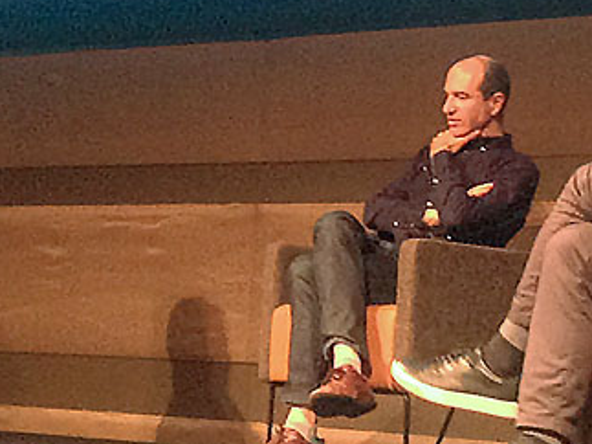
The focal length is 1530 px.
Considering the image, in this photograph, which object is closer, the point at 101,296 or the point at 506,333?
the point at 506,333

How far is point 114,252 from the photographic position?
4.97 meters

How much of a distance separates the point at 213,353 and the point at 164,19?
1.04 meters

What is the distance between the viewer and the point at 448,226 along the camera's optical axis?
3582 mm

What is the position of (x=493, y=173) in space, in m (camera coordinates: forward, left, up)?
(3.62, -0.47, 0.12)

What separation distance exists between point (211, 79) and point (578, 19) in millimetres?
1249

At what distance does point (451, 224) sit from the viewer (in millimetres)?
3571

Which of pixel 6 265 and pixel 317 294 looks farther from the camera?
pixel 6 265

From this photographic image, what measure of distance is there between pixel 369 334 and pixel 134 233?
1468 millimetres

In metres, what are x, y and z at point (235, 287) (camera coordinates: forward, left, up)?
(4.70, 0.18, -0.20)

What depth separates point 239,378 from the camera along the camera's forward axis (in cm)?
466

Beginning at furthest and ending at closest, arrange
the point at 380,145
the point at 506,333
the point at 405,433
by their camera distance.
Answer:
the point at 380,145 > the point at 405,433 > the point at 506,333

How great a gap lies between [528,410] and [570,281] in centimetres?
24

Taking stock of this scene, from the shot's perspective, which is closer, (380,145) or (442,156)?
(442,156)

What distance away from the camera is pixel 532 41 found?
4.14 m

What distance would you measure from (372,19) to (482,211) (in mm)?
1034

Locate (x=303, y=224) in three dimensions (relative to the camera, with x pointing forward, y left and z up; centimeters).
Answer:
(451, -2, -1)

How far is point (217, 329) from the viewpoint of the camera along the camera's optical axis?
15.5 ft

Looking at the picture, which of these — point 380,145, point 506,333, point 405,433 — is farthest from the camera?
point 380,145

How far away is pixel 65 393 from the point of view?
5.05 m

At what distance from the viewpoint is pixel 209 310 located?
15.6 ft

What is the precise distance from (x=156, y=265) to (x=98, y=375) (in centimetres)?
42

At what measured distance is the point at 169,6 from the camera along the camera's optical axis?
4664 millimetres
